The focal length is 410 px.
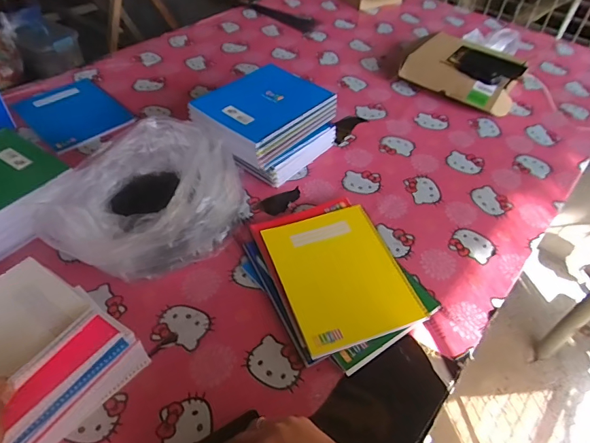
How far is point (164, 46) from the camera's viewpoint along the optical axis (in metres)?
1.30

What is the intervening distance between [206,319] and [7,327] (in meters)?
0.26

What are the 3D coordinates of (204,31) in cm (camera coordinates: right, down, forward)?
(-30.5, -64.4, 140.1)

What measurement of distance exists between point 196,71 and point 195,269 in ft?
2.38

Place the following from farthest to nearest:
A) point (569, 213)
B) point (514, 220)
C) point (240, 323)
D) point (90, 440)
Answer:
point (569, 213), point (514, 220), point (240, 323), point (90, 440)

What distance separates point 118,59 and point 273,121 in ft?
2.27

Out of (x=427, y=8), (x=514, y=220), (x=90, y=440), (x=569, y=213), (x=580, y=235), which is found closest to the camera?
(x=90, y=440)

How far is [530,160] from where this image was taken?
3.208 feet

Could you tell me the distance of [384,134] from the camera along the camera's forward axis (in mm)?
1039

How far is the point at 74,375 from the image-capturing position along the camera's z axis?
0.53 meters

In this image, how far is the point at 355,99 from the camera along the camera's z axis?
1154mm

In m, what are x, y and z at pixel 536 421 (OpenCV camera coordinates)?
(0.884, 0.732, 1.513)

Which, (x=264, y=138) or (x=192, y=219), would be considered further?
(x=264, y=138)

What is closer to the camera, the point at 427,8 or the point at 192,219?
the point at 192,219

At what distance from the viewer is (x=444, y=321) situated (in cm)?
67.5

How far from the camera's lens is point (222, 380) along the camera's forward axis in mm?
597

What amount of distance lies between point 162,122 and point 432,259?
564 millimetres

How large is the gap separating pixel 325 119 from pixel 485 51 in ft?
2.06

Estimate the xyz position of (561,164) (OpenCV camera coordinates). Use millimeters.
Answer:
(679, -145, 1056)

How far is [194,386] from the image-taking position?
58.9 cm

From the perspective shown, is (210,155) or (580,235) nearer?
(210,155)

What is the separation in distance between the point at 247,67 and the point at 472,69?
2.059ft

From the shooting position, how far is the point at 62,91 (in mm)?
1102
